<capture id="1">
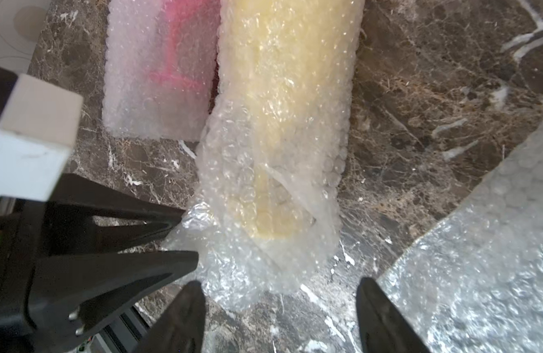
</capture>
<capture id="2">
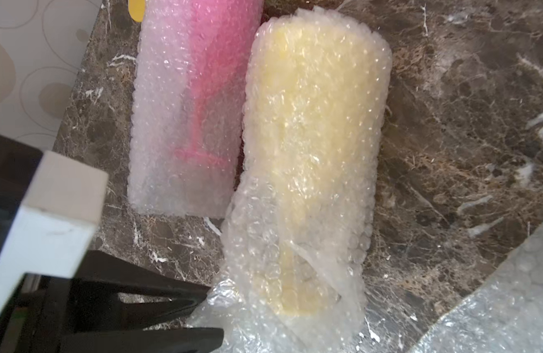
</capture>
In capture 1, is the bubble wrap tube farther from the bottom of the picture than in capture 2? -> Yes.
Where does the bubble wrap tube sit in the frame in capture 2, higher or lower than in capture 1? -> Lower.
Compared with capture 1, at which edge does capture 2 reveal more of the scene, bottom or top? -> Top.
